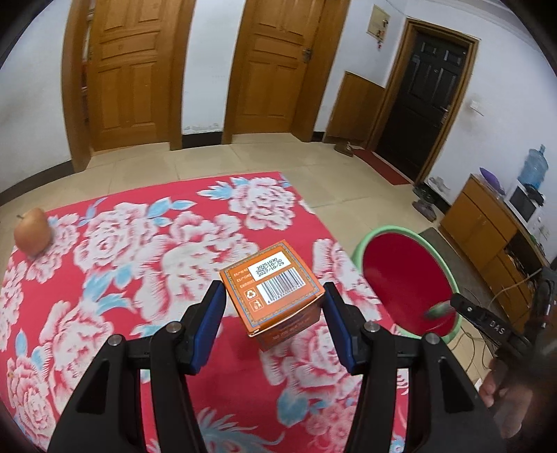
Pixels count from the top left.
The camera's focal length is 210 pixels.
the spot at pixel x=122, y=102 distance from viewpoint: 1195mm
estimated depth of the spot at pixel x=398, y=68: 1696mm
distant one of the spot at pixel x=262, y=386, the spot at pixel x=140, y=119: the spot at pixel x=140, y=119
